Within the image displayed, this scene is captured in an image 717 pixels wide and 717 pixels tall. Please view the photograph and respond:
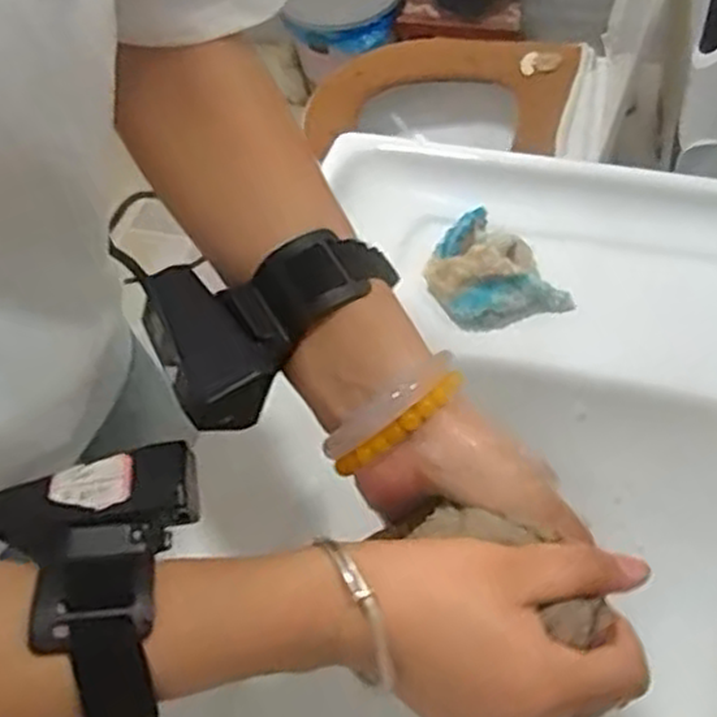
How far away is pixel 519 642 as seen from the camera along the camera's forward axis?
0.294 metres

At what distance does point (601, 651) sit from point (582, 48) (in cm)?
113.0

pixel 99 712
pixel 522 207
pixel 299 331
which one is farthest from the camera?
pixel 522 207

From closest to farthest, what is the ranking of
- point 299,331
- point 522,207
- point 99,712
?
1. point 99,712
2. point 299,331
3. point 522,207

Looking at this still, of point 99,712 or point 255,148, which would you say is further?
point 255,148

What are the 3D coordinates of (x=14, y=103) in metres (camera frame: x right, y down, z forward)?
(-0.108, -0.083, 0.279)

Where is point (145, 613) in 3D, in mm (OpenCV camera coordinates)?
(-67, 82, 295)

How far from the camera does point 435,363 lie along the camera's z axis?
1.117 feet

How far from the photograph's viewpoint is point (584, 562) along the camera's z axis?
1.031 ft

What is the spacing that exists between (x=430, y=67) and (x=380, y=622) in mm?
1185

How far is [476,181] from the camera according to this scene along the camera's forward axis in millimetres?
578

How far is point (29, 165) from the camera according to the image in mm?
300

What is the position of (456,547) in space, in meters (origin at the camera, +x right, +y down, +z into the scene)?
(0.038, 0.069, 0.311)

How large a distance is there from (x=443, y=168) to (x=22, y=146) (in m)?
0.344

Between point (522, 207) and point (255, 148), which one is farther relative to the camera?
point (522, 207)

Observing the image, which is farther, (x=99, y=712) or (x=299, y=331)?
(x=299, y=331)

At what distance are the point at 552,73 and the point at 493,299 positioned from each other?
86.1 centimetres

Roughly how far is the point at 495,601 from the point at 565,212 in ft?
1.133

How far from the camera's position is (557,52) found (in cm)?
123.9

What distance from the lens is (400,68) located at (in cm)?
133.2

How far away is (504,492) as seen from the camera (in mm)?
332

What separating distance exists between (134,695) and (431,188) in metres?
0.390

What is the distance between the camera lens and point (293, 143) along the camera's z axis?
1.208 ft
